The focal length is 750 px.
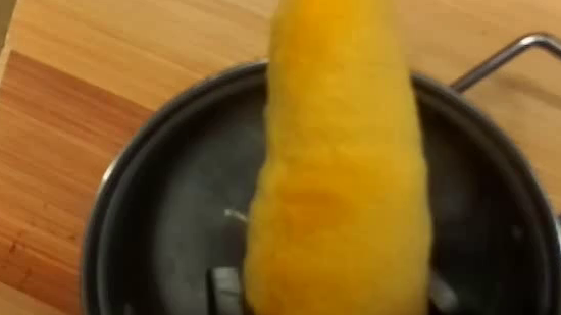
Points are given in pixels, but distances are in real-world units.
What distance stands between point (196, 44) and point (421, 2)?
2.07 inches

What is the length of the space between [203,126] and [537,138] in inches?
2.96

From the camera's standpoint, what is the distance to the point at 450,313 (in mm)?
140

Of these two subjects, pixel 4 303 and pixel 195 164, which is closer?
pixel 195 164

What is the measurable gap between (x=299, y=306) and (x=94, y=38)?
0.090 meters

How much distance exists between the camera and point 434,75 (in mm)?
177

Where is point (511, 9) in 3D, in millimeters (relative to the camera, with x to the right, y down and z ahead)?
(50, -32, 173)

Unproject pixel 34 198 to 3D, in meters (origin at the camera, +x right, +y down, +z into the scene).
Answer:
(-0.066, 0.011, 0.195)

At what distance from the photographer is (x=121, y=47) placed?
0.185 metres

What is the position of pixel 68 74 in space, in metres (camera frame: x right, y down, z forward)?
(-0.054, -0.021, 0.188)

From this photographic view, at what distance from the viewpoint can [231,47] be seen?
182 mm

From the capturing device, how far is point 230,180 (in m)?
0.176

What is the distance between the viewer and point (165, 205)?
0.173 m

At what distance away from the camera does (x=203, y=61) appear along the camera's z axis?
18.3cm

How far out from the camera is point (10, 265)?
0.651 feet

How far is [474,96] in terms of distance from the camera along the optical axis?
0.177 m

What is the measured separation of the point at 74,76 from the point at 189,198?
4.5 centimetres

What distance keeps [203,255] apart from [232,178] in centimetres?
2.0

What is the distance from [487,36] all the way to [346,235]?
65 millimetres
